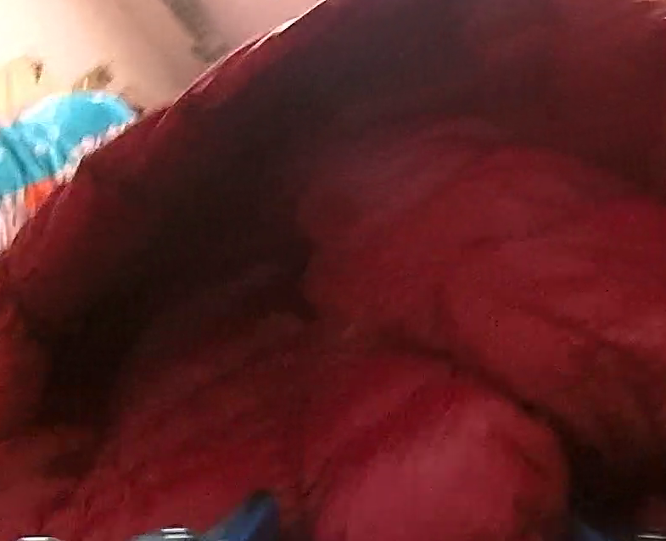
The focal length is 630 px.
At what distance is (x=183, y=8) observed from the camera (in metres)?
2.67

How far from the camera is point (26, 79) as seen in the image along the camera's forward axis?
2.16 m

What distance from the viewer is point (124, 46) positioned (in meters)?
2.65

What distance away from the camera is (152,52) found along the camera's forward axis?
2.77 m
